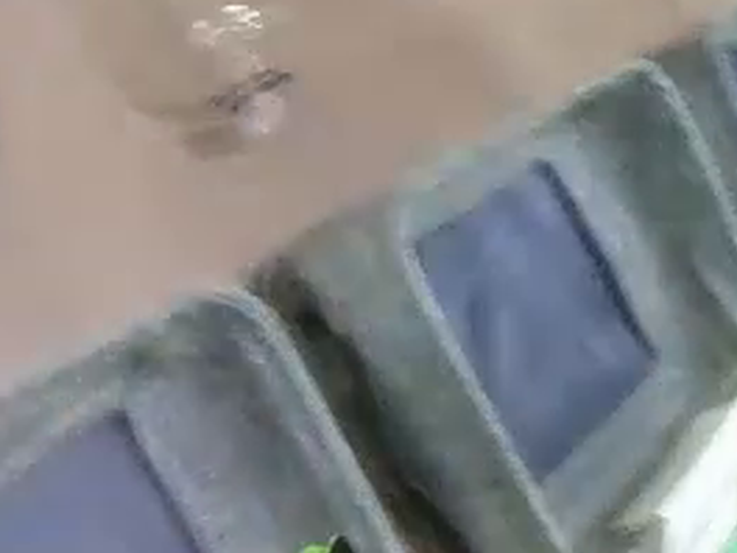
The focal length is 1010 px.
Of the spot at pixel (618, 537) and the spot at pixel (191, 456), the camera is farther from the spot at pixel (618, 537).
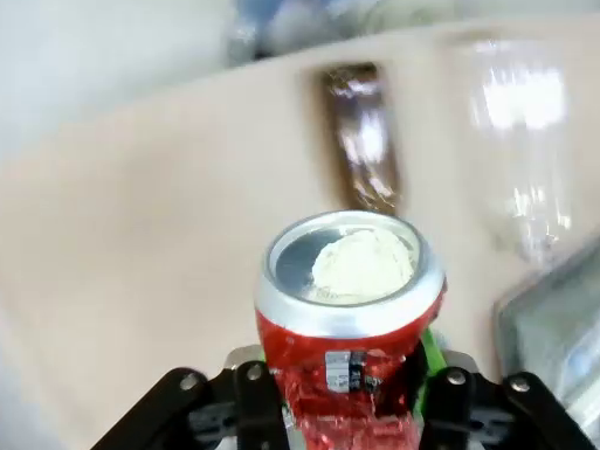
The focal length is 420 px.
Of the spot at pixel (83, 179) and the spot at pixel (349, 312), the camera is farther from the spot at pixel (83, 179).
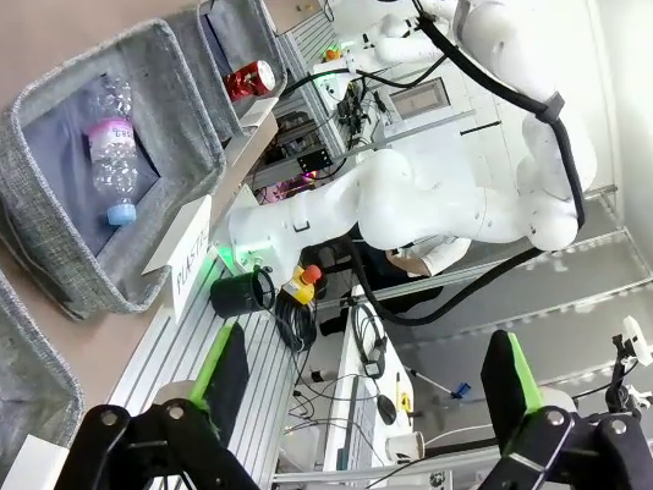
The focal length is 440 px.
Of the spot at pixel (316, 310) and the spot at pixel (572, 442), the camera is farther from the spot at pixel (316, 310).
